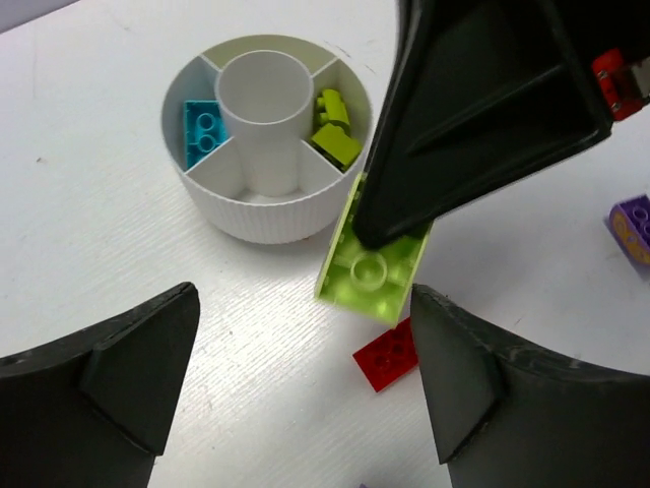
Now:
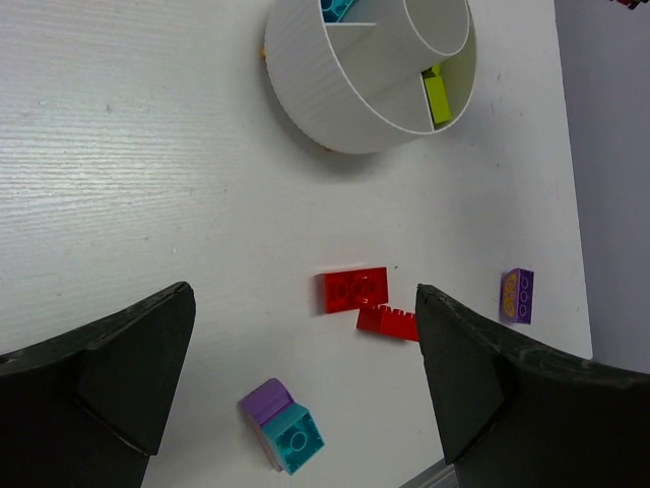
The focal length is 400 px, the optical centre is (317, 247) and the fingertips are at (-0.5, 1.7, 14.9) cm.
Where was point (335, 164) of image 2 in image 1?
[320, 244]
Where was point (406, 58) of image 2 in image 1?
[273, 141]
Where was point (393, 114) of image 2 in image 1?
[317, 181]
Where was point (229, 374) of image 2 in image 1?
out of view
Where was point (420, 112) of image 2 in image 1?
[324, 167]
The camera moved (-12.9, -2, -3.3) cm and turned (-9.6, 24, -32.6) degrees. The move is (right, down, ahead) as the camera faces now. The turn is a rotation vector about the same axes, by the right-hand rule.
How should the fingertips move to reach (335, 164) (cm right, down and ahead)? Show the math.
Same point in image 1: (320, 244)
Lens distortion: small
Without the rotation = (320, 244) rotated by (9.6, -24, 32.6) degrees = (172, 128)
Disparity in x = 172 - 335 = -163 px
Pixels from centre = 172 - 317 = -145 px
Depth = (focal length × move right - pixels from centre × move ahead) / disparity = (400 × (-12.9) - (-145) × (-3.3)) / (-163) = (-5160 - 478.5) / (-163) = -5638.5 / (-163) = 34.6 cm
Right of the camera = (x - centre x) × depth / focal length = (335 - 317) × 34.6 / 400 = 1.6 cm
Down from the camera = (y - centre y) × depth / focal length = (164 - 247) × 34.6 / 400 = -7.2 cm
From the fingertips = (right, down, depth) - fingertips = (1.6, -7.2, 34.6) - (-0.5, 1.7, 14.9) = (2.1, -8.9, 19.7) cm
Is that point where the fingertips would close? no
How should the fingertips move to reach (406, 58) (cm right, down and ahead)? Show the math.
Same point in image 1: (273, 141)
Lens distortion: small
Without the rotation = (273, 141) rotated by (9.6, -24, 32.6) degrees = (187, -9)
Disparity in x = 187 - 406 = -219 px
Pixels from centre = 187 - 317 = -130 px
Depth = (focal length × move right - pixels from centre × move ahead) / disparity = (400 × (-12.9) - (-130) × (-3.3)) / (-219) = (-5160 - 429) / (-219) = -5589 / (-219) = 25.5 cm
Right of the camera ≈ 5.8 cm
Down from the camera ≈ -12.2 cm
From the fingertips = (right, down, depth) - fingertips = (5.8, -12.2, 25.5) - (-0.5, 1.7, 14.9) = (6.3, -13.9, 10.6) cm
Is that point where the fingertips would close? no
